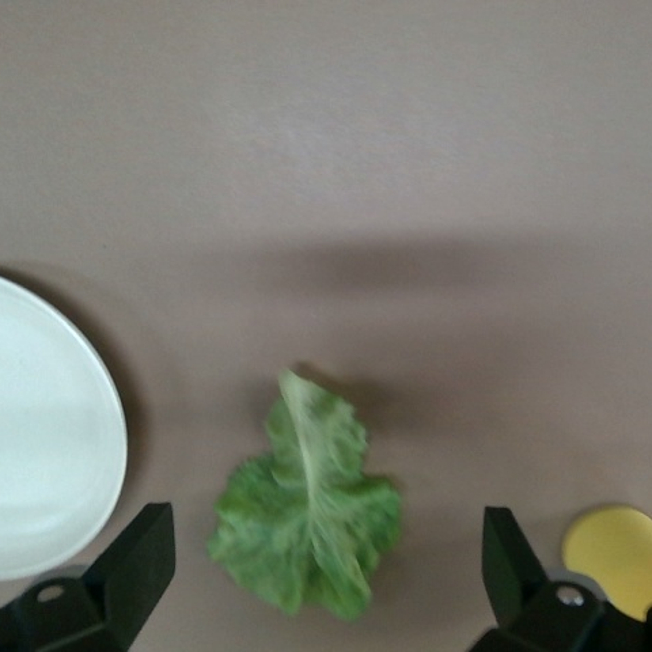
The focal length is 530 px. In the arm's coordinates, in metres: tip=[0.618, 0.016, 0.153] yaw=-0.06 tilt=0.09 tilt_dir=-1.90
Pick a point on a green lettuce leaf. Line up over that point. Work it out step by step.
Green lettuce leaf: pixel (306, 529)
Going straight down, the gripper lands at: (354, 373)
Gap right in the picture ≈ -0.031 m
Gap up in the picture ≈ -0.096 m
Picture right, in the arm's axes = (cos(yaw), sin(yaw)) = (cos(-0.06), sin(-0.06)) = (0.998, -0.060)
Picture up, in the arm's axes = (-sin(yaw), cos(yaw)) = (0.060, 0.998)
Move = gap right · picture right + gap up · picture up = -0.031 · (0.998, -0.060) + (-0.096) · (0.060, 0.998) = (-0.037, -0.094) m
New position = tip + move = (0.618, 0.016) + (-0.037, -0.094) = (0.581, -0.078) m
Length of the move = √((-0.037)² + (-0.094)²) = 0.101 m
Already lined up (within 0.02 m)? 0.101 ≥ 0.02, so no
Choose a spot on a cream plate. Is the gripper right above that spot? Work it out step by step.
Cream plate: pixel (29, 431)
Going straight down, the gripper lands at: (354, 373)
Gap right in the picture ≈ -0.205 m
Gap up in the picture ≈ -0.034 m
Picture right, in the arm's axes = (cos(yaw), sin(yaw)) = (cos(-0.06), sin(-0.06)) = (0.998, -0.060)
Picture up, in the arm's axes = (-sin(yaw), cos(yaw)) = (0.060, 0.998)
Move = gap right · picture right + gap up · picture up = -0.205 · (0.998, -0.060) + (-0.034) · (0.060, 0.998) = (-0.207, -0.022) m
New position = tip + move = (0.618, 0.016) + (-0.207, -0.022) = (0.411, -0.006) m
Length of the move = √((-0.207)² + (-0.022)²) = 0.208 m
Lined up (within 0.02 m)? 0.208 ≥ 0.02, so no
